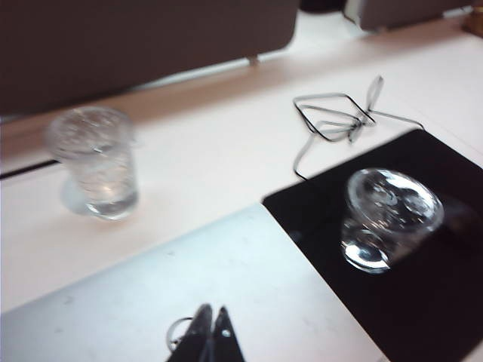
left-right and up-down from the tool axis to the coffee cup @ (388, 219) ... right: 15 cm, down: 13 cm
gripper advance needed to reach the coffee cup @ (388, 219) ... 23 cm
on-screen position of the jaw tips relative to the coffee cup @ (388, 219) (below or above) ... below
